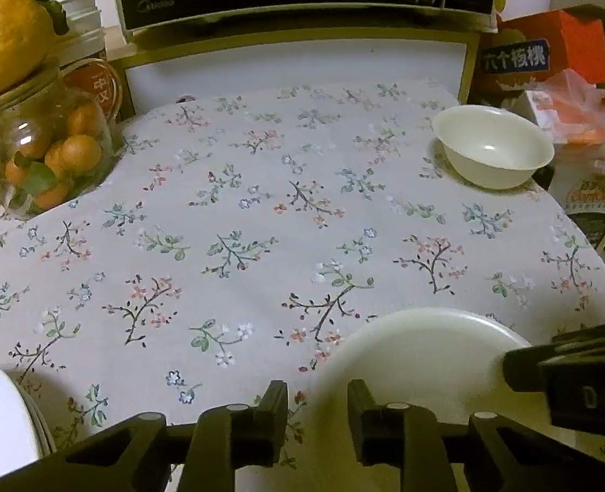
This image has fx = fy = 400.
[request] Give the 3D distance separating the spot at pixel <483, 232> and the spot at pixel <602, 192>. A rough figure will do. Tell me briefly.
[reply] approx 496 mm
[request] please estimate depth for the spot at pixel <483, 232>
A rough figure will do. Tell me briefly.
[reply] 290 mm.
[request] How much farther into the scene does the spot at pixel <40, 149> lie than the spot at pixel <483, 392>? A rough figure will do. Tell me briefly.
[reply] 141 mm.
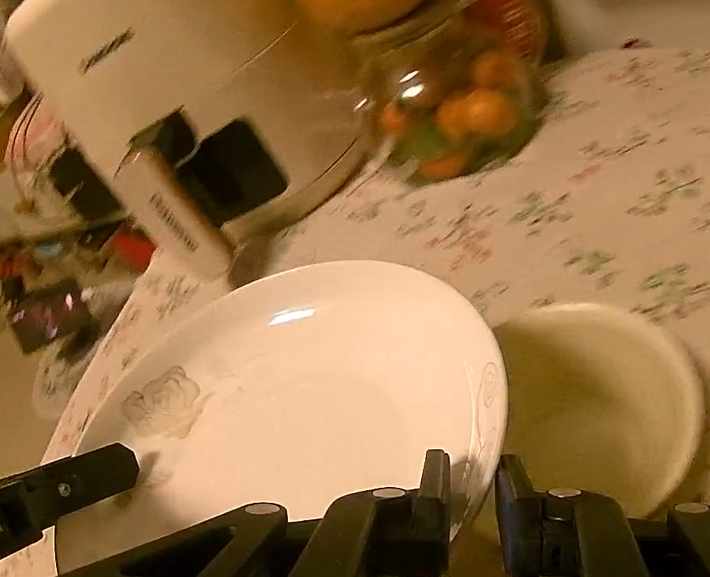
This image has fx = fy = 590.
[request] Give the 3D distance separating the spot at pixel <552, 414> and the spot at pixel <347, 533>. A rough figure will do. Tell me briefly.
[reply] approx 207 mm
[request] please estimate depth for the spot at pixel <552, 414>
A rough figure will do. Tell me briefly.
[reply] 263 mm.
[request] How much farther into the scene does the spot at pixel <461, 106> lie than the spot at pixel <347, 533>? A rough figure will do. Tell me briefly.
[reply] 321 mm.
